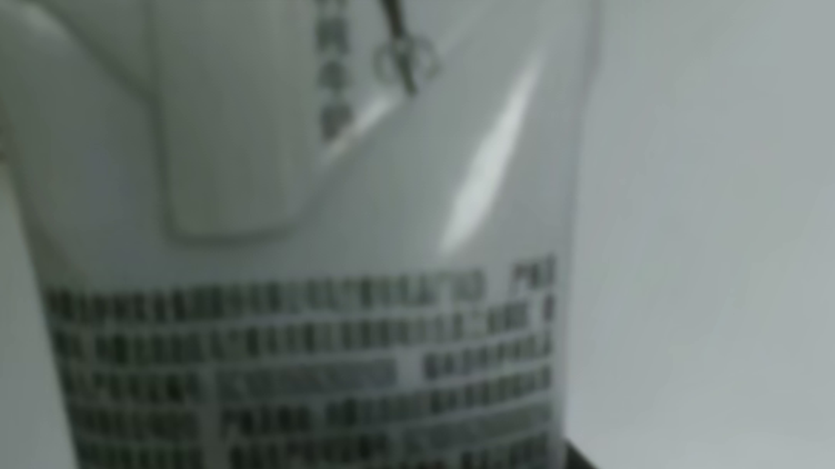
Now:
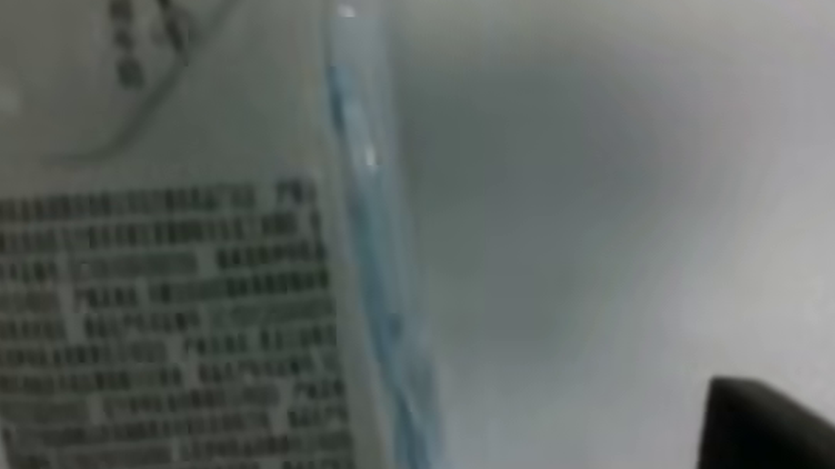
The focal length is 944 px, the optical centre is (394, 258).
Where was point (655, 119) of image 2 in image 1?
[636, 148]
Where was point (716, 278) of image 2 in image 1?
[643, 232]
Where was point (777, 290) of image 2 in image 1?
[668, 247]
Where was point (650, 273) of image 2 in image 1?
[613, 221]
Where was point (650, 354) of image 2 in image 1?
[602, 261]
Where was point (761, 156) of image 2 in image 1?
[678, 180]
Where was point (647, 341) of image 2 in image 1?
[602, 254]
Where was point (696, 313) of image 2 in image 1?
[629, 247]
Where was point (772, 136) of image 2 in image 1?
[685, 172]
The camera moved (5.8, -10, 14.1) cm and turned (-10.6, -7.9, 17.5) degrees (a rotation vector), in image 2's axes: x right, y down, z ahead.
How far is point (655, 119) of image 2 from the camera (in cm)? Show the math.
Same point in image 1: (636, 148)
Lens distortion: small
With the camera's turn undone = (636, 148) rotated by (10.6, 7.9, -17.5) degrees = (717, -139)
Parallax in y = -139 - 119 = -258 px
Pixels from centre = -139 - 258 = -397 px
Depth = (focal length * move down - pixels from centre * move ahead) / parallax = (944 * (-10) - (-397) * 14.1) / (-258) = (-9440 - (-5597.7)) / (-258) = -3842.3 / (-258) = 14.9 cm
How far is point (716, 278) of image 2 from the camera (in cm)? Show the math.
Same point in image 1: (643, 232)
Lens distortion: small
With the camera's turn undone = (643, 232) rotated by (10.6, 7.9, -17.5) degrees = (748, -50)
Parallax in y = -50 - 278 = -328 px
Pixels from centre = -50 - 258 = -308 px
Depth = (focal length * move down - pixels from centre * move ahead) / parallax = (944 * (-10) - (-308) * 14.1) / (-328) = (-9440 - (-4342.8)) / (-328) = -5097.2 / (-328) = 15.5 cm
